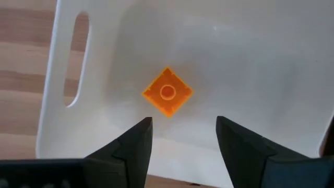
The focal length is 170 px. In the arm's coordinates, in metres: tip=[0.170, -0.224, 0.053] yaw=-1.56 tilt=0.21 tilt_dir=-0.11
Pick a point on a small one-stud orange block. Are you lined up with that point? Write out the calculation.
Small one-stud orange block: pixel (167, 93)
Spot straight below the gripper: (180, 107)
Gap right in the image: about -0.012 m
Gap up in the image: about 0.013 m
Image right, in the arm's axes = (cos(yaw), sin(yaw)) = (cos(-1.56), sin(-1.56)) = (0.011, -1.000)
Image up, in the arm's axes = (-sin(yaw), cos(yaw)) = (1.000, 0.011)
Move = gap right * image right + gap up * image up = -0.012 * (0.011, -1.000) + 0.013 * (1.000, 0.011) = (0.013, 0.012) m
Target = tip + move = (0.170, -0.224) + (0.013, 0.012) = (0.183, -0.212) m
Length of the move = sqrt(0.013^2 + 0.012^2) = 0.018 m
Lined up (within 0.02 m)? 0.018 < 0.02, so yes
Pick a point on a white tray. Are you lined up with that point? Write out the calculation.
White tray: pixel (250, 62)
Spot straight below the gripper: (180, 107)
Gap right in the image: about 0.072 m
Gap up in the image: about 0.041 m
Image right, in the arm's axes = (cos(yaw), sin(yaw)) = (cos(-1.56), sin(-1.56)) = (0.011, -1.000)
Image up, in the arm's axes = (-sin(yaw), cos(yaw)) = (1.000, 0.011)
Move = gap right * image right + gap up * image up = 0.072 * (0.011, -1.000) + 0.041 * (1.000, 0.011) = (0.042, -0.072) m
Target = tip + move = (0.170, -0.224) + (0.042, -0.072) = (0.212, -0.296) m
Length of the move = sqrt(0.042^2 + (-0.072)^2) = 0.083 m
Lined up (within 0.02 m)? 0.083 >= 0.02, so no
